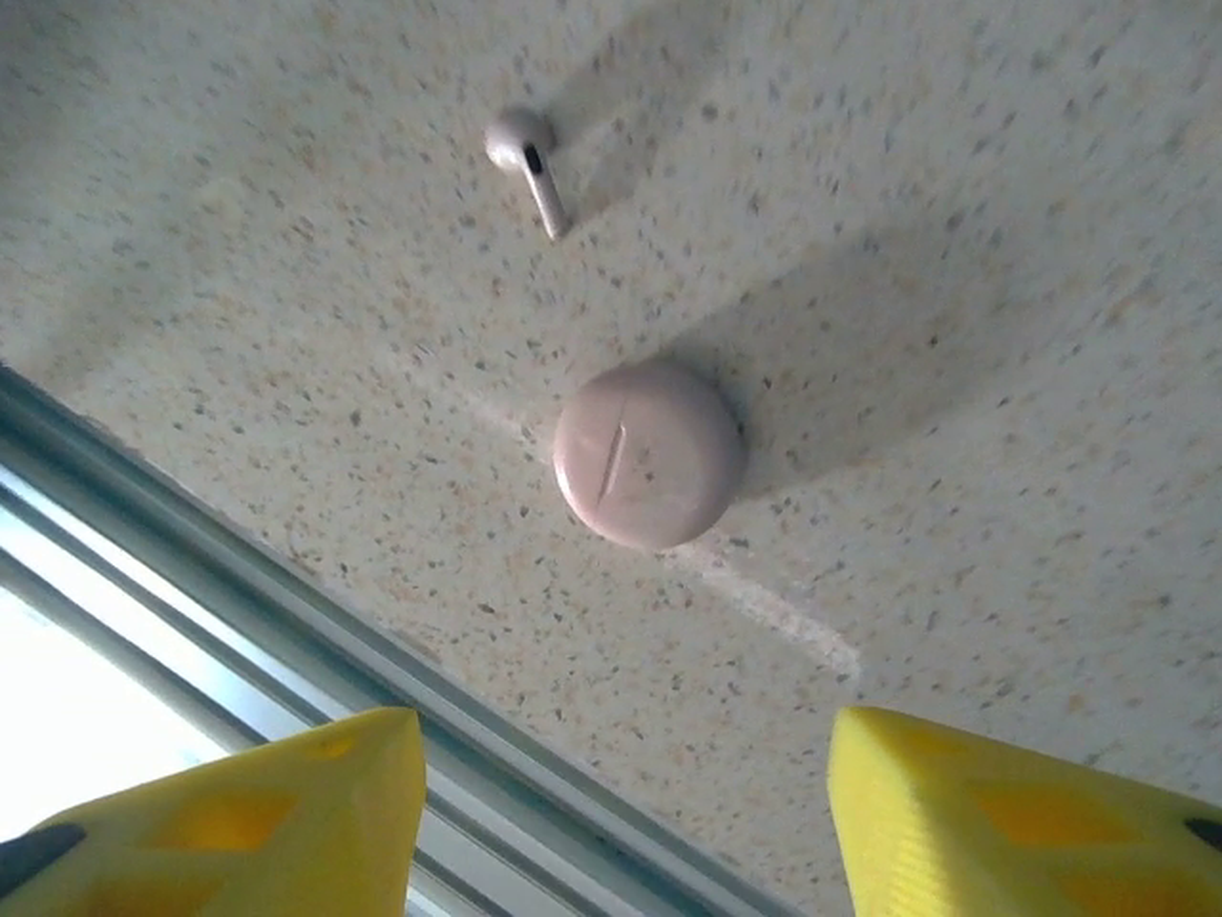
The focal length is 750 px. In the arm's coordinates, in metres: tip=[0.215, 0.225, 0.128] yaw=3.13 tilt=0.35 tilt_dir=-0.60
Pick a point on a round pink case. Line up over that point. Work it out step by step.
Round pink case: at (646, 457)
Spot straight below the gripper: (745, 492)
Offset right in the image ≈ -0.023 m
Offset up in the image ≈ 0.011 m
Image right, in the arm's axes = (cos(yaw), sin(yaw)) = (cos(3.13), sin(3.13)) = (-1.000, 0.012)
Image up, in the arm's axes = (-sin(yaw), cos(yaw)) = (-0.012, -1.000)
Move = offset right · image right + offset up · image up = -0.023 · (-1.000, 0.012) + 0.011 · (-0.012, -1.000) = (0.023, -0.011) m
Target = tip + move = (0.215, 0.225) + (0.023, -0.011) = (0.238, 0.214) m
Length of the move = √(0.023² + (-0.011)²) = 0.025 m
Lined up to begin with (within 0.02 m)? 0.025 ≥ 0.02, so no
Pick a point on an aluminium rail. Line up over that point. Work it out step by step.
Aluminium rail: at (289, 650)
Spot straight below the gripper: (745, 492)
Offset right in the image ≈ -0.167 m
Offset up in the image ≈ -0.080 m
Image right, in the arm's axes = (cos(yaw), sin(yaw)) = (cos(3.13), sin(3.13)) = (-1.000, 0.012)
Image up, in the arm's axes = (-sin(yaw), cos(yaw)) = (-0.012, -1.000)
Move = offset right · image right + offset up · image up = -0.167 · (-1.000, 0.012) + (-0.080) · (-0.012, -1.000) = (0.168, 0.078) m
Target = tip + move = (0.215, 0.225) + (0.168, 0.078) = (0.383, 0.303) m
Length of the move = √(0.168² + 0.078²) = 0.185 m
Lined up to begin with (within 0.02 m)? 0.185 ≥ 0.02, so no
